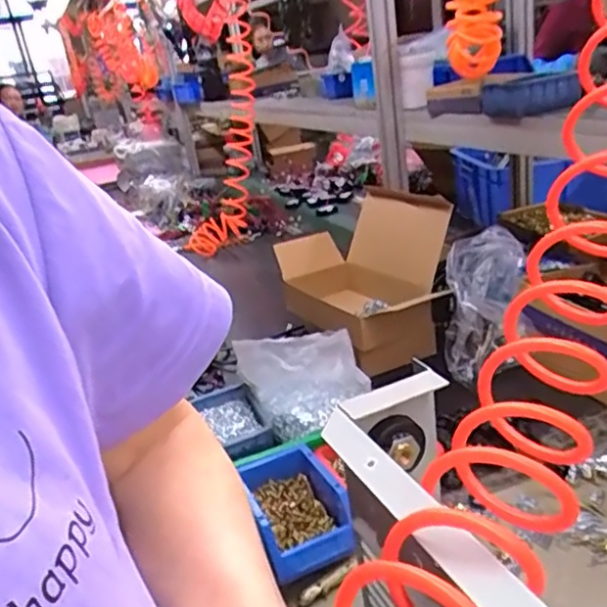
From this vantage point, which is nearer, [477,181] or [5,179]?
[5,179]

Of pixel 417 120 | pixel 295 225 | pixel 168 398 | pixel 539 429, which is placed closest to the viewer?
pixel 168 398

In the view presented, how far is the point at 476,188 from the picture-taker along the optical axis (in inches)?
68.14

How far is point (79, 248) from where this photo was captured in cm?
27.6

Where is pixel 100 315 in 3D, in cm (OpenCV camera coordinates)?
(-9.5, 0.6, 28.5)

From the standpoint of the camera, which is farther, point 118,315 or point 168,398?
point 168,398

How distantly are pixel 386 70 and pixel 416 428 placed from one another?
3.392ft

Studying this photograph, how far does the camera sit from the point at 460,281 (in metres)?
0.994

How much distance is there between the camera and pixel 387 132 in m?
1.338

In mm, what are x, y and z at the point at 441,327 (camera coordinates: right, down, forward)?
(268, 47, 1184)

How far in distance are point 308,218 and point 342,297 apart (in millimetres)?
896

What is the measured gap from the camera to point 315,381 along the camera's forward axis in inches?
33.99

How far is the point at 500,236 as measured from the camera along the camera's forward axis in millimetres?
1039

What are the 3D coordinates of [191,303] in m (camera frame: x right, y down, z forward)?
(-0.064, 0.000, 0.345)

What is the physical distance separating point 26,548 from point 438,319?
1027 mm

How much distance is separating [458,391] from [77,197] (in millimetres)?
794

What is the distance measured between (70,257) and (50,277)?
0.014 metres

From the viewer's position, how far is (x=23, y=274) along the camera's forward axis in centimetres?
24.5

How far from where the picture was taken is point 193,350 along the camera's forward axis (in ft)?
1.152

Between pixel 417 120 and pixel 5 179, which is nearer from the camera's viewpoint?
pixel 5 179

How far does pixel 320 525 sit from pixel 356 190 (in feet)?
5.730

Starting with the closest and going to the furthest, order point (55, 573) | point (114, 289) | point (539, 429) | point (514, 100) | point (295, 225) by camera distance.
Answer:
point (55, 573) < point (114, 289) < point (539, 429) < point (514, 100) < point (295, 225)

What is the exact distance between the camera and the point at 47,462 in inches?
9.54
